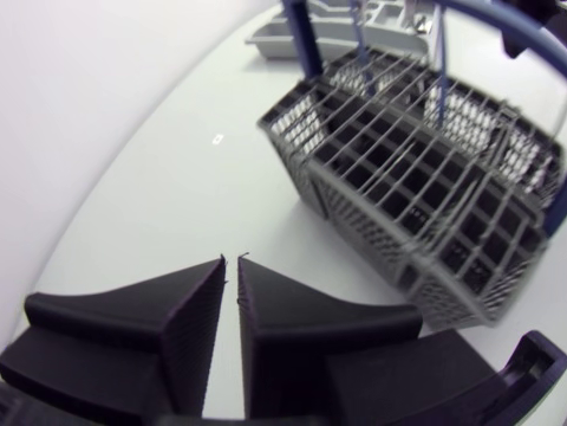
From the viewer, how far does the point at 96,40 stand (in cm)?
36.9

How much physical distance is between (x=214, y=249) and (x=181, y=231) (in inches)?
2.50

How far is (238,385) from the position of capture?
221 mm

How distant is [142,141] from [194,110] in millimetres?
133

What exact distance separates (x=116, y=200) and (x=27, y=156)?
0.731ft

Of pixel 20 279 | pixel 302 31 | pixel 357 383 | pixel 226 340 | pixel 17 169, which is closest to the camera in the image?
pixel 357 383

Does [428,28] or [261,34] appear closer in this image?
[428,28]

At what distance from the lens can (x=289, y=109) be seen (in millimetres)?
206

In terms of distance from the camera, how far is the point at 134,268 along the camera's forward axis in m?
0.331

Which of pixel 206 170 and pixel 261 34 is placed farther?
pixel 261 34

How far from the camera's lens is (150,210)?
37.7 centimetres

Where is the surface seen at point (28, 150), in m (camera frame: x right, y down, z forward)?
(-0.486, -0.112, 0.331)

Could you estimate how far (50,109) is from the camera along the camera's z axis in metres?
0.344

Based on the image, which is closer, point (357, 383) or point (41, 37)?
point (357, 383)

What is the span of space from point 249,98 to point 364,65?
0.902 feet

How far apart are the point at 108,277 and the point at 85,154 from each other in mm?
295

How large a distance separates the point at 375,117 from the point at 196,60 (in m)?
0.618

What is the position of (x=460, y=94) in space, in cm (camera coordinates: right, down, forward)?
(14.2, -8.6, 16.0)

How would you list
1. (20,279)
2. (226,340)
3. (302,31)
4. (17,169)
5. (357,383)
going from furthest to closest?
(20,279), (17,169), (226,340), (302,31), (357,383)

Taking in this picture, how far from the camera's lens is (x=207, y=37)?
1.979ft

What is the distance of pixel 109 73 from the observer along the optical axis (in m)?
0.428

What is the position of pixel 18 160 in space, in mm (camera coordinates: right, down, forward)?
(-503, -92, 316)

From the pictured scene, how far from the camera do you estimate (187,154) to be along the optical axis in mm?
413
